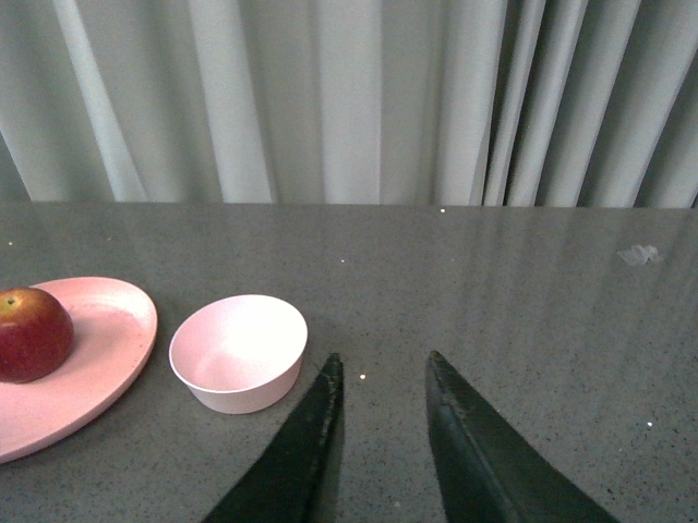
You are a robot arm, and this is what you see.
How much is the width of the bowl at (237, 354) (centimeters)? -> approx. 12.1cm
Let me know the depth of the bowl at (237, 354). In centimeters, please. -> approx. 42.7cm
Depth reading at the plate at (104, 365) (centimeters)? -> approx. 41.4cm
